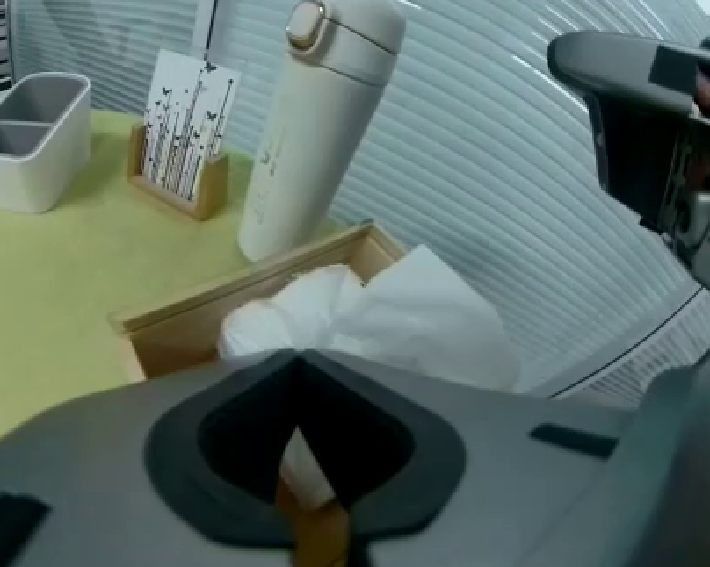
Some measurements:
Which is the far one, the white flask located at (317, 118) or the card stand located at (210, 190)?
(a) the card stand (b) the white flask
(a) the card stand
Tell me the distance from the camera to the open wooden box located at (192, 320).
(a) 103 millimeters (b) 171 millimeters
(a) 103 millimeters
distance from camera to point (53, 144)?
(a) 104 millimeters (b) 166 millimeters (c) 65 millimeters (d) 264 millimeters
(a) 104 millimeters
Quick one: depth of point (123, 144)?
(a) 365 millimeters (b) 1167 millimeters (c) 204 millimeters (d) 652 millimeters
(c) 204 millimeters
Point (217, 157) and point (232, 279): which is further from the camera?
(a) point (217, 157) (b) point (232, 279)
(a) point (217, 157)
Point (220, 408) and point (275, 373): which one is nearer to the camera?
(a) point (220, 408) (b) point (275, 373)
(a) point (220, 408)
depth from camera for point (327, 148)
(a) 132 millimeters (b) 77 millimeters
(a) 132 millimeters
